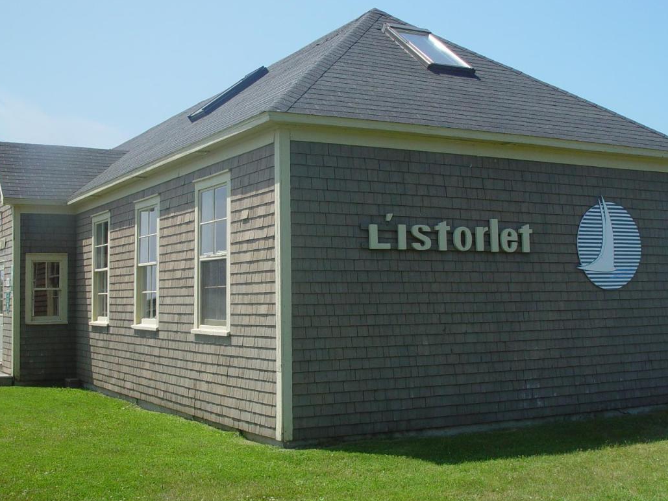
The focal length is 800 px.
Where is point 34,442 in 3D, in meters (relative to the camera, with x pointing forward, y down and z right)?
(9.47, 2.26, -3.53)

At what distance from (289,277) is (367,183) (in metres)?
1.55

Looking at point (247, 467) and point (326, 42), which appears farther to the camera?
point (326, 42)

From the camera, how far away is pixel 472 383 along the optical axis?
10.1m

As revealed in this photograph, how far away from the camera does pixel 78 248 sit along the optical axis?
54.1 ft

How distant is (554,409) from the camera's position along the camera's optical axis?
35.2ft

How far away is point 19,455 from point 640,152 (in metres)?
9.08

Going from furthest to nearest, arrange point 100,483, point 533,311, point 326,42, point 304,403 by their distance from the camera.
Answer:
point 326,42
point 533,311
point 304,403
point 100,483

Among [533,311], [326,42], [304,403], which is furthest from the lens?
[326,42]

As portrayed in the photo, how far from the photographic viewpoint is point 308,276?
918 centimetres

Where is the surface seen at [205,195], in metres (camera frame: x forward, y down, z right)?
(11.16, -0.78, -1.80)

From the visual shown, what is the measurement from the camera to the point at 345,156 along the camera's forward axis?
31.2 ft

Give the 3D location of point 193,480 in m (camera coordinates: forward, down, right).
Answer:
(7.54, 2.16, -1.32)

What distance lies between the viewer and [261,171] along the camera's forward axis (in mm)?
9539

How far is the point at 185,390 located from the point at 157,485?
415 cm

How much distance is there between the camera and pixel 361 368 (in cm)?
937

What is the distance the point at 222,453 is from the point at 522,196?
516cm

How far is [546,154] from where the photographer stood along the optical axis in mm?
11005

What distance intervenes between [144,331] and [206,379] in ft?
8.47

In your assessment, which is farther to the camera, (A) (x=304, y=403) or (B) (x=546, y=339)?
(B) (x=546, y=339)

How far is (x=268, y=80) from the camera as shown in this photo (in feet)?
41.9

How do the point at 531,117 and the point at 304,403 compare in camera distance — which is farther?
the point at 531,117

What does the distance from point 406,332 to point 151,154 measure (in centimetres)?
652
